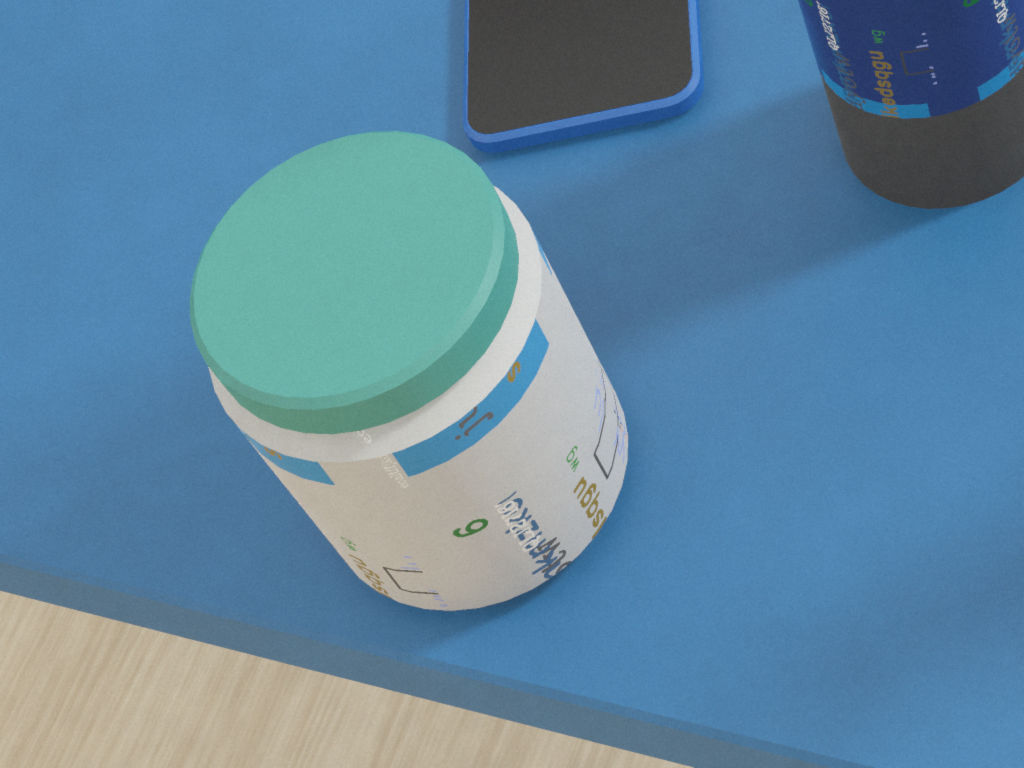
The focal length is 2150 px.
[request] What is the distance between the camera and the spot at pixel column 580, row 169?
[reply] 0.636 meters
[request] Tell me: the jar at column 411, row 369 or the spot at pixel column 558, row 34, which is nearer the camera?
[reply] The jar at column 411, row 369
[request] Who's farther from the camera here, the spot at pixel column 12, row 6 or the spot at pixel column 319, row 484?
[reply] The spot at pixel column 12, row 6
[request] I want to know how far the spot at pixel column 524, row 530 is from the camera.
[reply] 0.538 meters
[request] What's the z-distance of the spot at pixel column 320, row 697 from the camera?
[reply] 1.607 meters
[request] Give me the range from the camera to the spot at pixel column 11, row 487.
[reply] 0.638 meters
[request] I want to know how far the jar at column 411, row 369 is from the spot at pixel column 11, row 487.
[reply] 0.203 meters
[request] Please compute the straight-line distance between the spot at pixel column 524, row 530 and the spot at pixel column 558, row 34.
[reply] 0.186 meters
